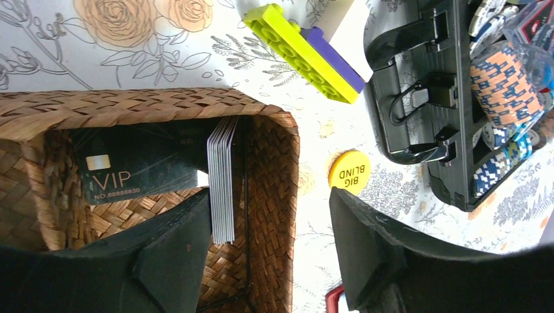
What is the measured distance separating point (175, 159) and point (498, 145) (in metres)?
0.32

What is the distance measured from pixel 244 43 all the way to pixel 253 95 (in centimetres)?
3.7

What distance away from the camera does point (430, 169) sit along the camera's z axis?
335mm

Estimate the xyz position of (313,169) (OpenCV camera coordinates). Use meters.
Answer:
(0.032, 0.010, 0.261)

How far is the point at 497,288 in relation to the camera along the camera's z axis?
1.63 inches

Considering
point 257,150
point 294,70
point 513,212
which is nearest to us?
point 257,150

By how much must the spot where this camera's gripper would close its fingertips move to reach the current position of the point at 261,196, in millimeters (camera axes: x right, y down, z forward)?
(-10, 8, 52)

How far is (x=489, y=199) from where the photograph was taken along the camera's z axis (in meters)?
0.47

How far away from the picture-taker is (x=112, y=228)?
0.621ft

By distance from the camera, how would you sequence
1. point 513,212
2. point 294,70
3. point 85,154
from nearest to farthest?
point 85,154 < point 294,70 < point 513,212

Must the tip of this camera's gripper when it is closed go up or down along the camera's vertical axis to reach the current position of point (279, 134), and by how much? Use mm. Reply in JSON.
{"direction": "up", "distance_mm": 33}

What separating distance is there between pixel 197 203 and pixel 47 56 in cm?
12.0

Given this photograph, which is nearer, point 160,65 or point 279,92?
point 160,65

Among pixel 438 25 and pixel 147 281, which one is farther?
pixel 438 25

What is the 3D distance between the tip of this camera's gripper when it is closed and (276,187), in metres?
0.03

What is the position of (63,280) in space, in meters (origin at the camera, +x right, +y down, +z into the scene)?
(-0.036, 0.020, 0.046)

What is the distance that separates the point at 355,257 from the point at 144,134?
0.453 ft

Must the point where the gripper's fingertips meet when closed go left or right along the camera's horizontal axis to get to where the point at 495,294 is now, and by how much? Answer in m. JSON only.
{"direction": "right", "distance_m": 0.035}

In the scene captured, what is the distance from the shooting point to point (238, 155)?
215mm

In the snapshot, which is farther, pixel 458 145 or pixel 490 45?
pixel 458 145

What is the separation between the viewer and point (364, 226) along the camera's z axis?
92mm

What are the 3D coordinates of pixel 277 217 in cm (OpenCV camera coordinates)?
(-0.1, 3.8, 18.2)

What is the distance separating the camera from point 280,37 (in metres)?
0.18

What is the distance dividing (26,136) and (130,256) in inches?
2.49

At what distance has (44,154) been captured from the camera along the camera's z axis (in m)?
0.10

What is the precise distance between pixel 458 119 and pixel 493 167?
0.10 metres

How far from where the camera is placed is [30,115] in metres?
0.10
